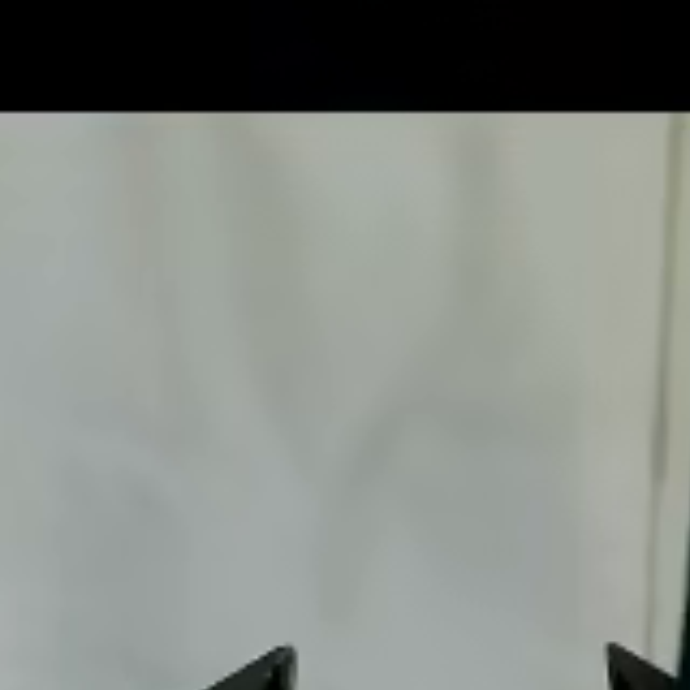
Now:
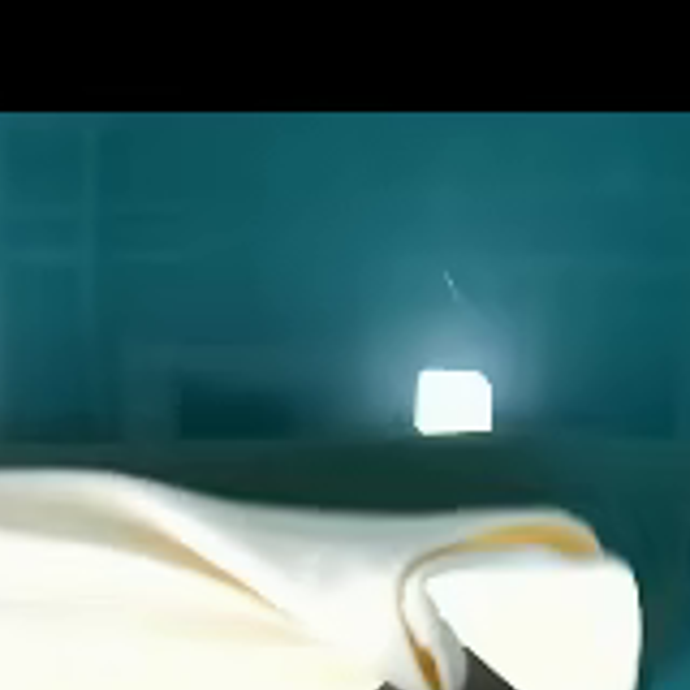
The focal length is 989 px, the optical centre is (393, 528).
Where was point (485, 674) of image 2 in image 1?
on the gripper
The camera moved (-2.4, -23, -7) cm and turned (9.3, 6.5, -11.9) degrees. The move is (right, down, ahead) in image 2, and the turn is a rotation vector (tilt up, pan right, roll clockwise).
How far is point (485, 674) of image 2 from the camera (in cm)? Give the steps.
Match in image 1: it moves with the camera, so can't triangulate
Depth by eye ≈ 15.5 cm
